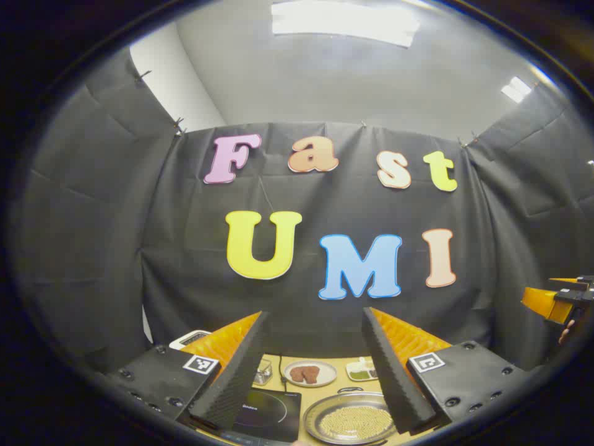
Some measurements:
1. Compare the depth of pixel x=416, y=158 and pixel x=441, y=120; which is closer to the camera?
pixel x=416, y=158
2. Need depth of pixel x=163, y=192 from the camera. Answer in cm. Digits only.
96
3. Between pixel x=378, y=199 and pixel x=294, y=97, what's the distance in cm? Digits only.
218
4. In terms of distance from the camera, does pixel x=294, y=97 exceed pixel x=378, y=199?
yep
